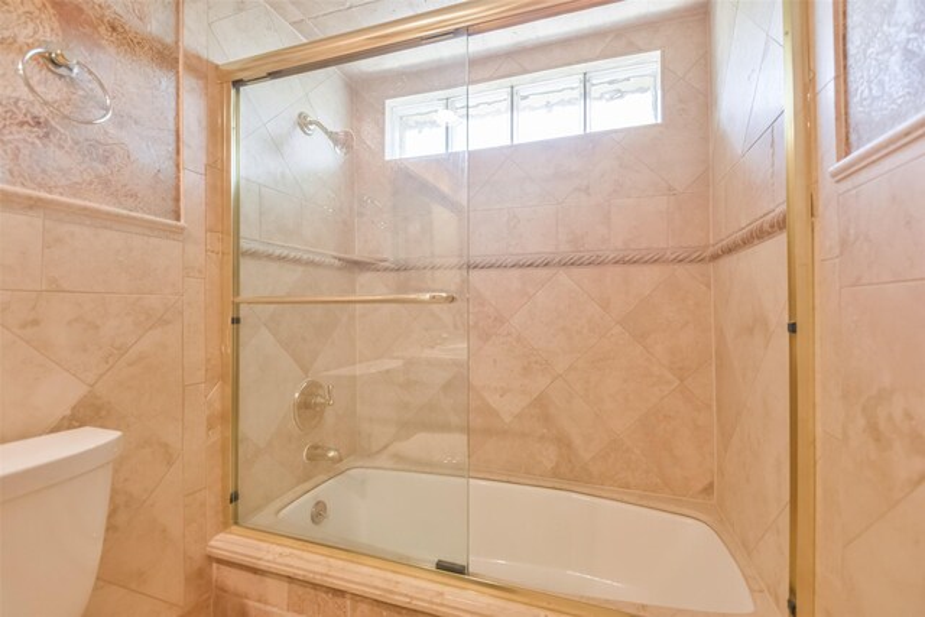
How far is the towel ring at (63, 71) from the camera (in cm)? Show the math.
Opposite edges: (18, 60), (113, 113)
Physical span: about 23.4 cm
Span in the image = sqrt((113 - 18)^2 + (113 - 60)^2) = 109 px
Focal length: about 370 px
Distance = focal length * physical span / span in the image = 370 * 23.4 / 109 = 79.4 cm
